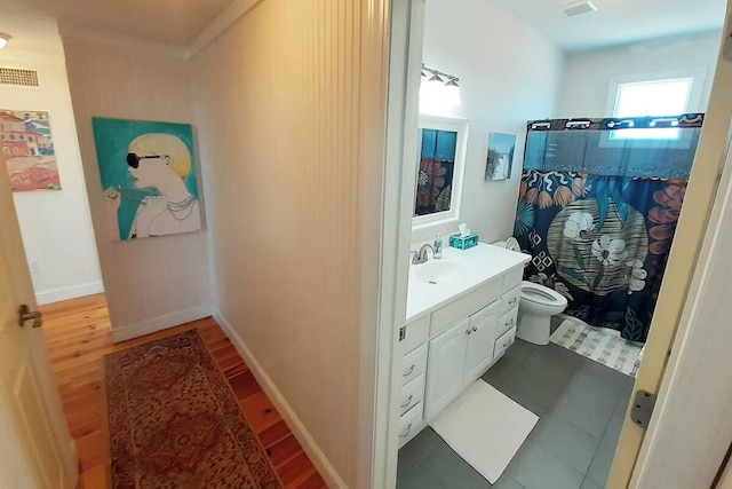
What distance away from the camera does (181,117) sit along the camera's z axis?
8.16ft

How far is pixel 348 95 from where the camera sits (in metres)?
1.09

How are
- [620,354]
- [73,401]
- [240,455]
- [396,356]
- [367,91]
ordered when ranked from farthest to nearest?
[620,354] > [73,401] > [240,455] > [396,356] > [367,91]

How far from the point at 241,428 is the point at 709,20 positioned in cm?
431

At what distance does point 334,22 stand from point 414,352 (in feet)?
4.55

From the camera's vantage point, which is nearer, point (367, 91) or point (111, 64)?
point (367, 91)

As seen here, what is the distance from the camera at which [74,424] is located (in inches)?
73.7

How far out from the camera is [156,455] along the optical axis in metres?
1.69

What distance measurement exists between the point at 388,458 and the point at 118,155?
256 centimetres

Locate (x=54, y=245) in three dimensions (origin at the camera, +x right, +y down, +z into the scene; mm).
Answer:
(-2924, 11, 3072)

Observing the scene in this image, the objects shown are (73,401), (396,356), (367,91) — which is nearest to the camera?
(367,91)

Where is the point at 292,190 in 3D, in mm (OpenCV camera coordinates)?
(-342, -249, 1518)

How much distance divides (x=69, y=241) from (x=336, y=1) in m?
3.52

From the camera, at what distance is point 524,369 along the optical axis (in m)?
2.39

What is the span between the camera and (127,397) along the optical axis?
2.06 meters

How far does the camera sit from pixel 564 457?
5.65 feet

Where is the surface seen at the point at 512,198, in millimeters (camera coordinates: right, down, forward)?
(1436, -447, 3199)

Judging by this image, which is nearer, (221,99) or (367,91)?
(367,91)

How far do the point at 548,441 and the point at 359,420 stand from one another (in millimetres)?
1223

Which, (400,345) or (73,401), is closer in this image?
(400,345)

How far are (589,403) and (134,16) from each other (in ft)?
11.7

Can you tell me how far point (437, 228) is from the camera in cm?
241

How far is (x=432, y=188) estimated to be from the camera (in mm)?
2326
